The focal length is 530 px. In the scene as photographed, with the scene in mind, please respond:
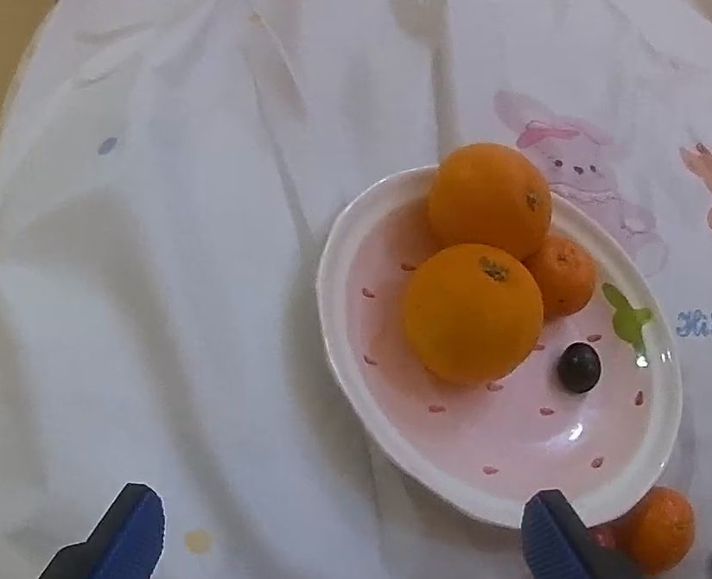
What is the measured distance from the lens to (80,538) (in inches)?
5.89

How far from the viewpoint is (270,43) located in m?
0.322

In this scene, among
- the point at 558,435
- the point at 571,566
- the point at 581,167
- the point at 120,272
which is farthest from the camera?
the point at 581,167

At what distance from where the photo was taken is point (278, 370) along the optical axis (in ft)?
0.694

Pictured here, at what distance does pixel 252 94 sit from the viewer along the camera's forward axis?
292 millimetres

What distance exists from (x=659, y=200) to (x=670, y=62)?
0.243 m

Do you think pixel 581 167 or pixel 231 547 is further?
pixel 581 167

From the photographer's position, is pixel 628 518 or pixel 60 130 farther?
pixel 60 130

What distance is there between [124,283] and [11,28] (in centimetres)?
66.0

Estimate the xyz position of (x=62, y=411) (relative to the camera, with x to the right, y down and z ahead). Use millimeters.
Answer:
(-109, 43, 172)

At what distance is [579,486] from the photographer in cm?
21.1

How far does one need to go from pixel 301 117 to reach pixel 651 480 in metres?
0.261

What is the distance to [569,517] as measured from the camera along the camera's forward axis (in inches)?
3.69

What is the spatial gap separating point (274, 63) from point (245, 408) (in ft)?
0.722

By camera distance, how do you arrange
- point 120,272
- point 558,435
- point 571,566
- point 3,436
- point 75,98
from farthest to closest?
point 75,98, point 558,435, point 120,272, point 3,436, point 571,566

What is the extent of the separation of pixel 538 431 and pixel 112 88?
281mm

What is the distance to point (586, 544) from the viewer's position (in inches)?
3.30

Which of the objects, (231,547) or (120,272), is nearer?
(231,547)

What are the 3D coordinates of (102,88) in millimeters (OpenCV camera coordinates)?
(-138, -116, 258)

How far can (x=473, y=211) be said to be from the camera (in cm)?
24.0

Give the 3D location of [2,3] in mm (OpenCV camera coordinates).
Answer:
(-473, -413, 534)

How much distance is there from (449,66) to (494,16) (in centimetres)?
14.1

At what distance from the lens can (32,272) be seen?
20.1cm
